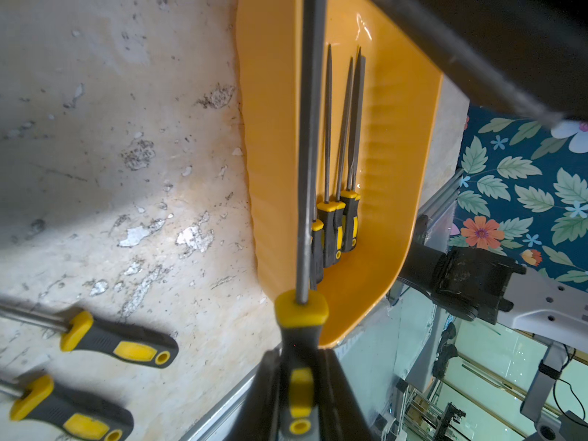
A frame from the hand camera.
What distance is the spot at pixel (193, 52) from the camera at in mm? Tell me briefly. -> 131 mm or so.
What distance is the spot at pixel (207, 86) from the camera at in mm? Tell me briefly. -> 141 mm or so.
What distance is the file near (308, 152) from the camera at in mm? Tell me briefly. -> 74 mm or so.
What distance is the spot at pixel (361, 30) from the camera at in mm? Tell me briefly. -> 202 mm or so.
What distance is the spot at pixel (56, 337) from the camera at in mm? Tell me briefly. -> 127 mm or so.
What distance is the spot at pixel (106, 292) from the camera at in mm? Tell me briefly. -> 136 mm or so.
